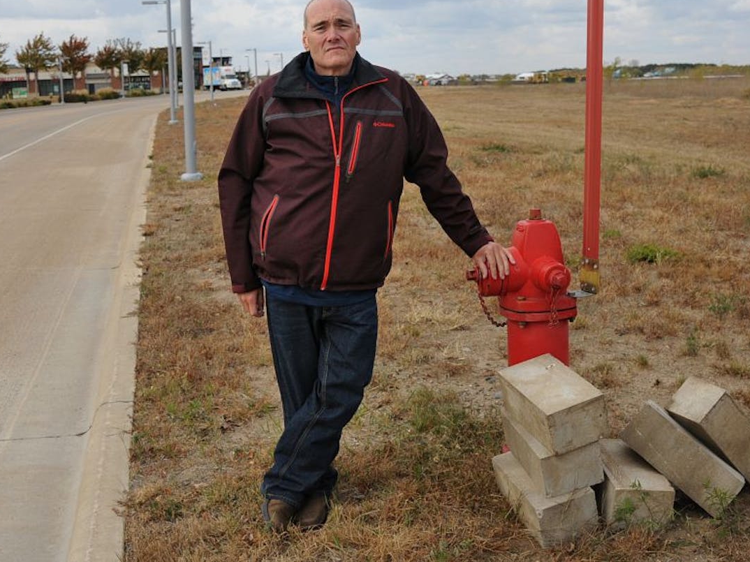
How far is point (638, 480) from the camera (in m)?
3.48
